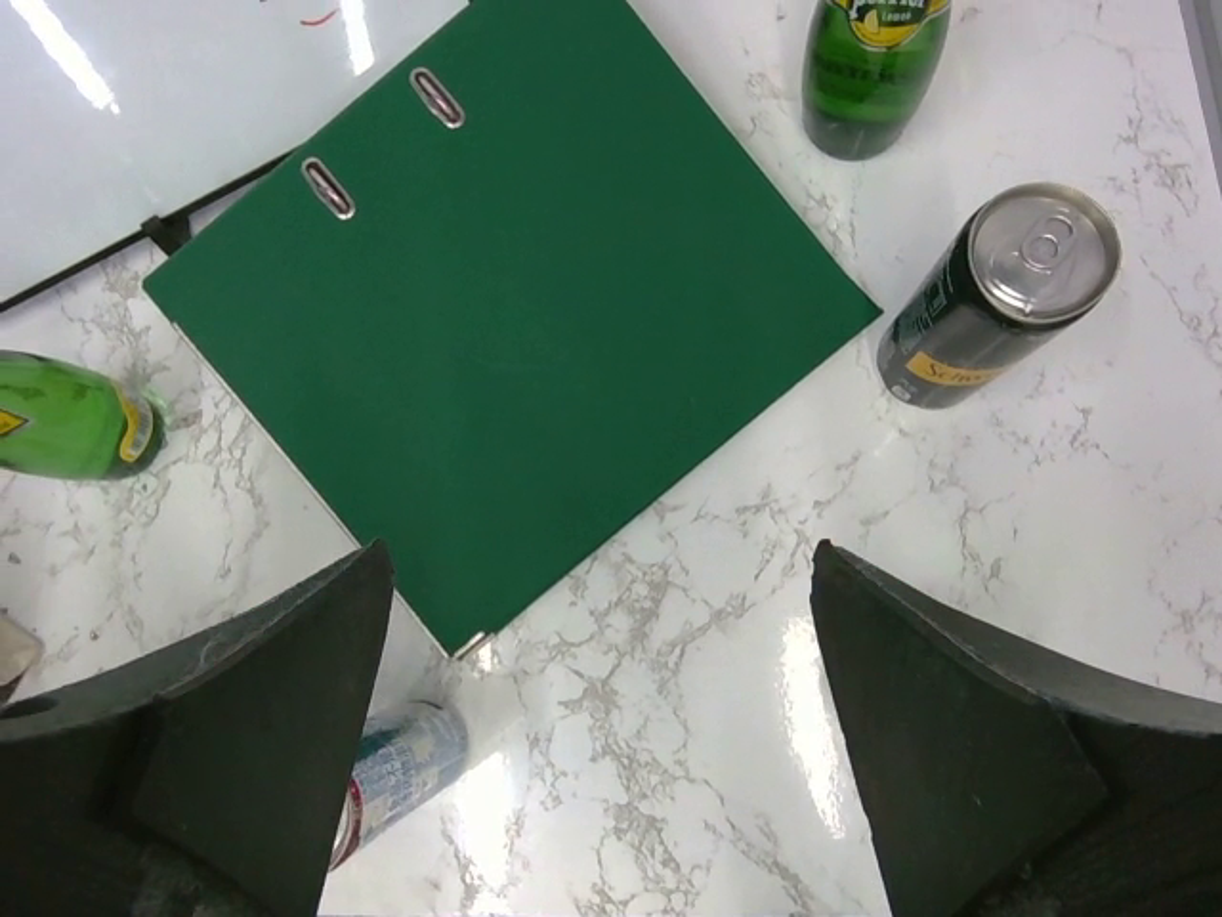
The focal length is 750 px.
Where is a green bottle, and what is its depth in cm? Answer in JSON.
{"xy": [871, 52], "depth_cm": 35.4}
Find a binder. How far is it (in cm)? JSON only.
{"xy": [524, 285], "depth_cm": 42.0}
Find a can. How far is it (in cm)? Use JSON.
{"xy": [1033, 258], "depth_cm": 27.3}
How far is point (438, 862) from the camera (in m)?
0.415
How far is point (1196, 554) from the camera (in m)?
0.379
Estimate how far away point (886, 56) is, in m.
0.354
